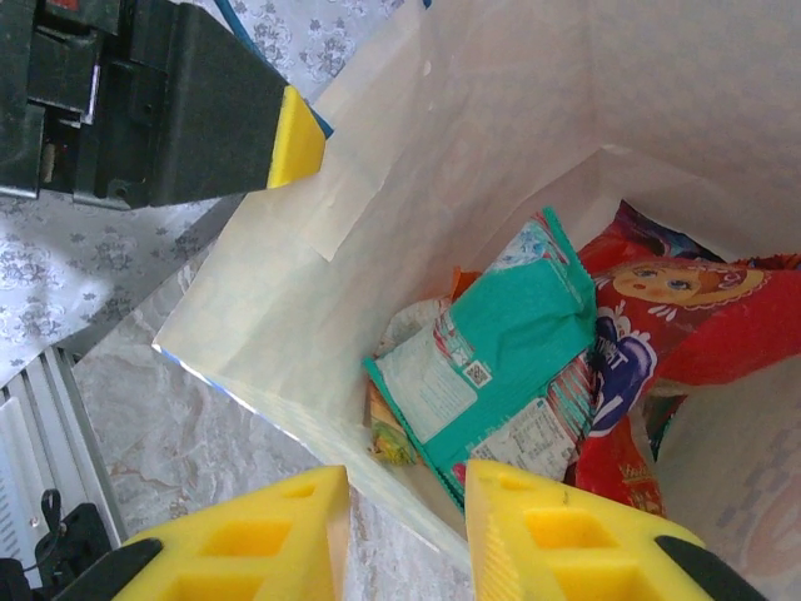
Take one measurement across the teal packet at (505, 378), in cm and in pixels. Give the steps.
Physical size ≈ 12.2 cm
Opposite edges: (415, 445), (594, 313)
Size in the image = √((594 - 415)² + (445 - 313)²) = 222 px
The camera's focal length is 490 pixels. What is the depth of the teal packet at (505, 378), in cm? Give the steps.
Distance = focal length × physical size / size in the image = 490 × 12.2 / 222 = 26.9 cm
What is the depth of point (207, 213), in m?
0.61
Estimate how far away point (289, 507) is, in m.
0.07
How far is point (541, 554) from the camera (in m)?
0.06
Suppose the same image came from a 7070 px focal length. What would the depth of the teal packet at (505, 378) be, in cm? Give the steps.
Distance = focal length × physical size / size in the image = 7070 × 12.2 / 222 = 388.5 cm
